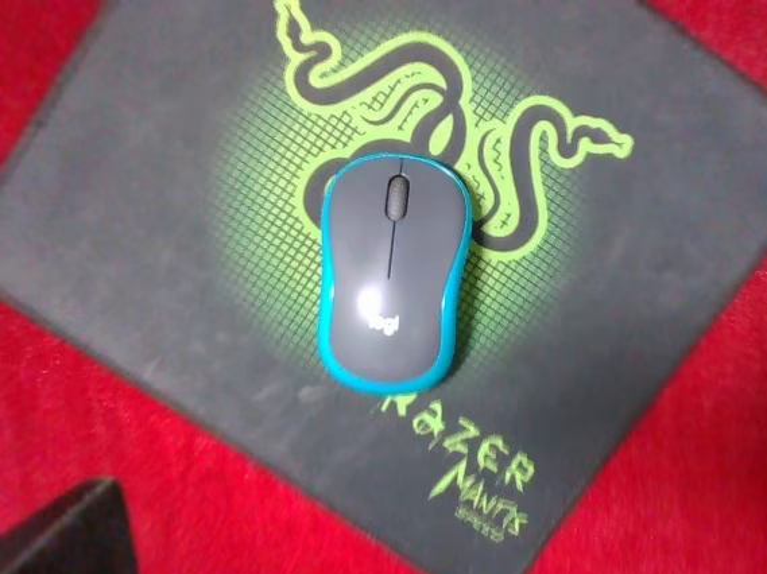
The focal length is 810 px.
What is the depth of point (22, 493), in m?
0.35
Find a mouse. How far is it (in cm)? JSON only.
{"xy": [396, 212], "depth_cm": 30.6}
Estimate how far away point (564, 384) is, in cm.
34.5
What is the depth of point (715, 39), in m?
0.33
